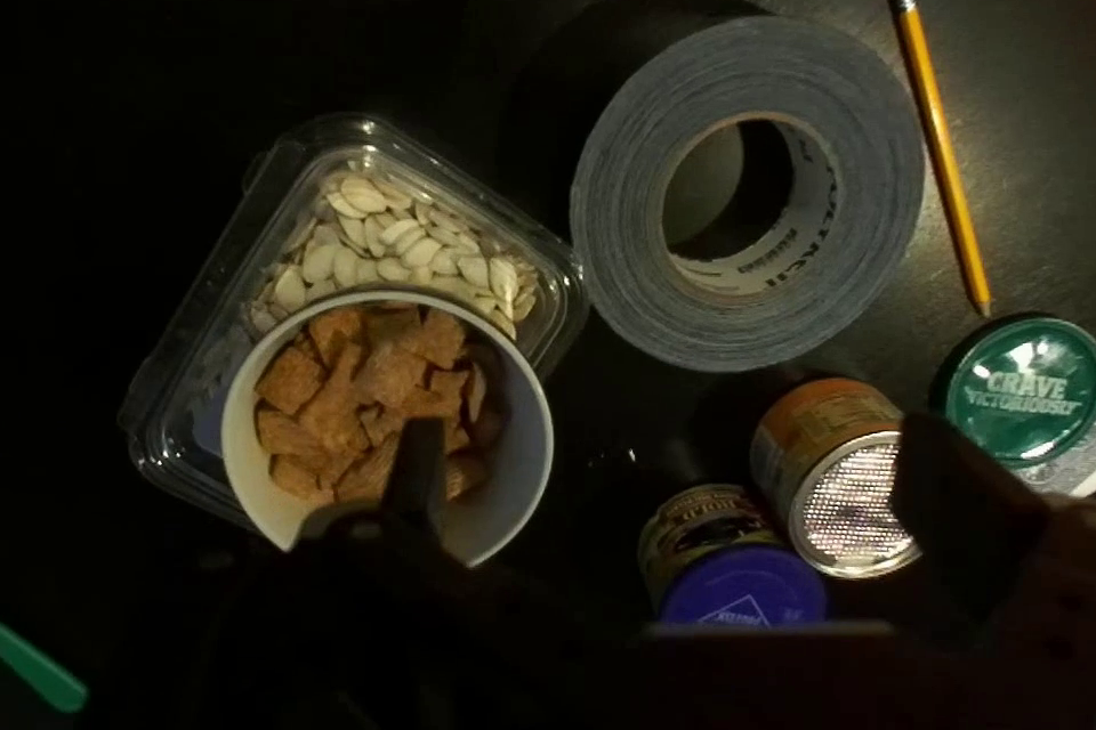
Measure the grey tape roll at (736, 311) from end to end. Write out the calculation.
Actual size ~ 15.4 cm
Endpoints: (645, 350), (848, 36)
Apparent size = sqrt((848 - 645)**2 + (350 - 36)**2) = 374 px
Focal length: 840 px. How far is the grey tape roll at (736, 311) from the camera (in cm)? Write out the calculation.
Depth = focal length * actual size / apparent size = 840 * 15.4 / 374 = 34.6 cm
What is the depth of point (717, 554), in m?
0.417
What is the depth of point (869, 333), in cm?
44.6
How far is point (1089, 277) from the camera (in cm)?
44.2
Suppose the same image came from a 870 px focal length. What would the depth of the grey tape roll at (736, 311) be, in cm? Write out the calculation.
Depth = focal length * actual size / apparent size = 870 * 15.4 / 374 = 35.8 cm
